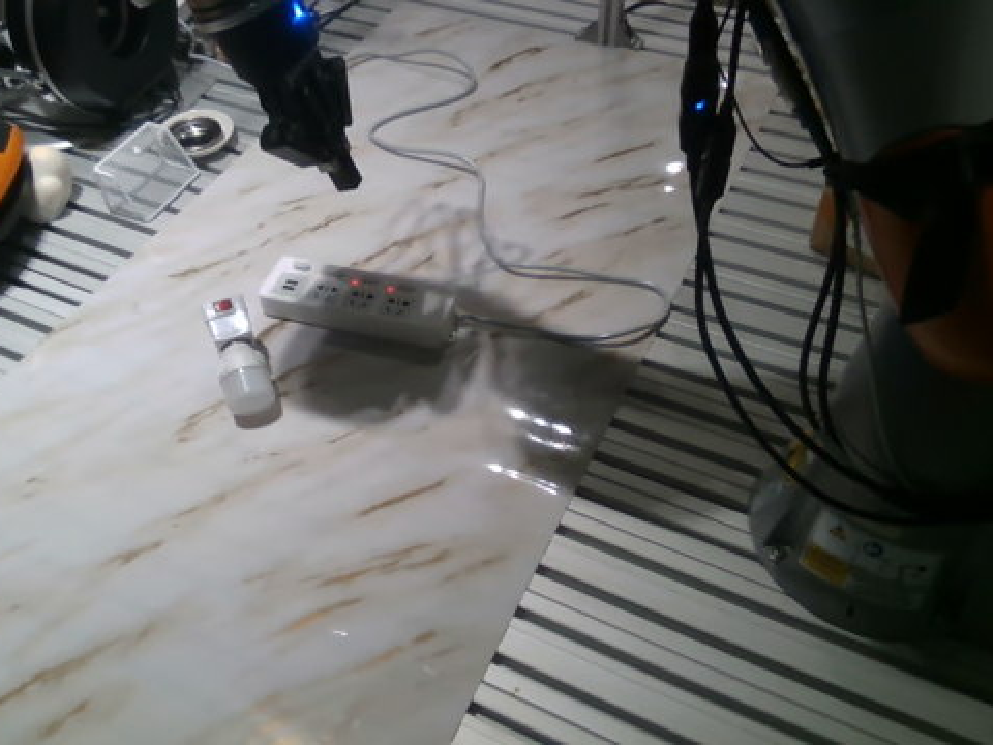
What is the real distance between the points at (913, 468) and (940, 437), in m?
0.028
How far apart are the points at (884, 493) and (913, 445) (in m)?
0.042
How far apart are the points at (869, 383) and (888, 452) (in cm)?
5.1
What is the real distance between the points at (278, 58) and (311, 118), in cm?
6.2
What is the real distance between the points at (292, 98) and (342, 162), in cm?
7.7
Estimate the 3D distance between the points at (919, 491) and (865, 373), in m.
0.090
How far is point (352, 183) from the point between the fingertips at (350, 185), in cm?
1.5
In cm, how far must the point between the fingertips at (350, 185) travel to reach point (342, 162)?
3.1
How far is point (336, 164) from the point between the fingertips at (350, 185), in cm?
3.2
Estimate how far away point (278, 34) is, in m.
0.728
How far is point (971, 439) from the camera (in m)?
0.650
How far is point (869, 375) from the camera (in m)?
0.684
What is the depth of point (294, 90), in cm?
77.2
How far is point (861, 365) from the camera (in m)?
0.690
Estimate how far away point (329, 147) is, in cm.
80.9
